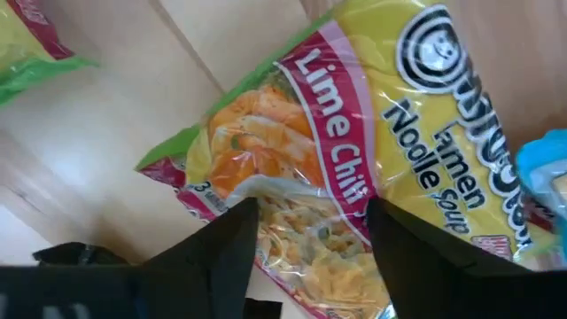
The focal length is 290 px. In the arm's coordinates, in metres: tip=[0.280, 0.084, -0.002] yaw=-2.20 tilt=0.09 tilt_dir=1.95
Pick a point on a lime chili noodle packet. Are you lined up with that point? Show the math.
Lime chili noodle packet: pixel (354, 168)
Spot straight below the gripper: (315, 210)
Offset right in the image ≈ 0.011 m
Offset up in the image ≈ 0.023 m
Image right, in the arm's axes = (cos(yaw), sin(yaw)) = (cos(-2.20), sin(-2.20)) = (-0.589, -0.808)
Image up, in the arm's axes = (-sin(yaw), cos(yaw)) = (0.808, -0.589)
Move = offset right · image right + offset up · image up = 0.011 · (-0.589, -0.808) + 0.023 · (0.808, -0.589) = (0.012, -0.022) m
Target = tip + move = (0.280, 0.084) + (0.012, -0.022) = (0.292, 0.062) m
Length of the move = √(0.012² + (-0.022)²) = 0.025 m
Lined up (within 0.02 m)? 0.025 ≥ 0.02, so no
